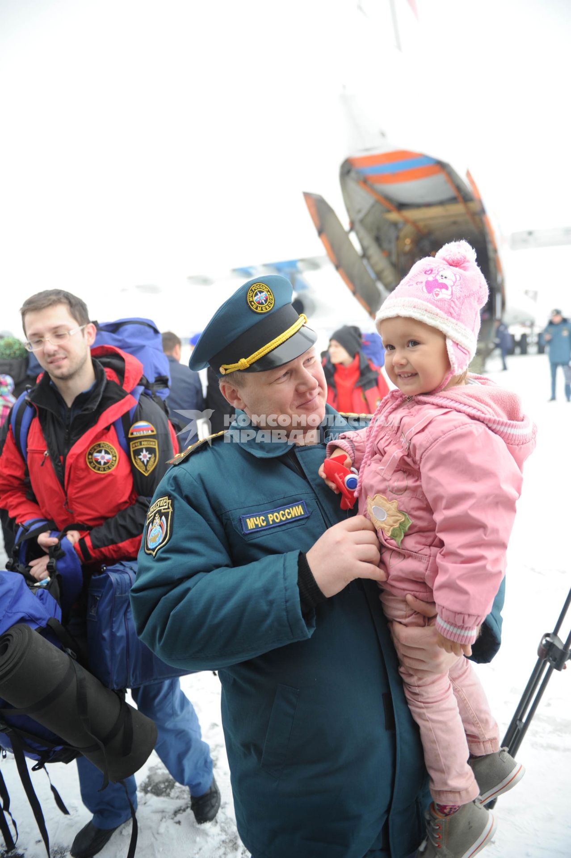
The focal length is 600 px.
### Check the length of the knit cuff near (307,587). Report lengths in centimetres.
I'd guess 8.5 centimetres.

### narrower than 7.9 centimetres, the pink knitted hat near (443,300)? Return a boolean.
false

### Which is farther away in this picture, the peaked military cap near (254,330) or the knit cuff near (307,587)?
That's the peaked military cap.

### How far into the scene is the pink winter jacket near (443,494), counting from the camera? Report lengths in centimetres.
That's 85.6 centimetres.

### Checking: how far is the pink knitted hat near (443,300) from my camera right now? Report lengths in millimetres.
About 922 millimetres from the camera.

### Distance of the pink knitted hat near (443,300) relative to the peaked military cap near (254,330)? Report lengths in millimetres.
Somewhere around 318 millimetres.

